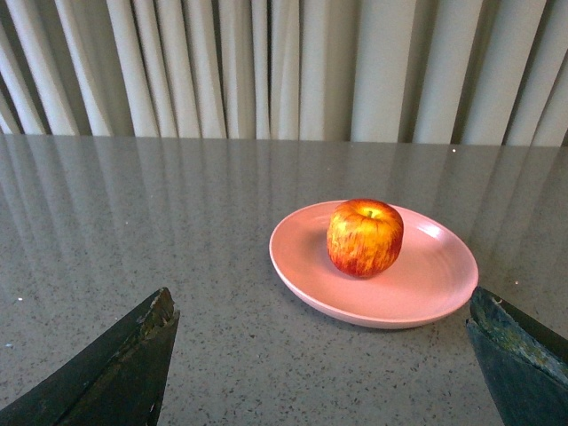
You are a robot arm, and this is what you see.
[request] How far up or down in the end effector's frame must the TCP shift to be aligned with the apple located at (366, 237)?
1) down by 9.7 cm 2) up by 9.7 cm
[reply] 1) down by 9.7 cm
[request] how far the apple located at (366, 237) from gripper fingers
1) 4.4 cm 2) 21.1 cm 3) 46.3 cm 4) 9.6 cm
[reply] 2) 21.1 cm
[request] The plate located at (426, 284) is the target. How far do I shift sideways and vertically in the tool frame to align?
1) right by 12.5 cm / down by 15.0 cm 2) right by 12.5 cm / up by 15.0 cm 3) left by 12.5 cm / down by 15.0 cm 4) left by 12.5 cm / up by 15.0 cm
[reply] 1) right by 12.5 cm / down by 15.0 cm
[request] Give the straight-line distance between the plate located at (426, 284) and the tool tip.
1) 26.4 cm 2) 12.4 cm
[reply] 1) 26.4 cm
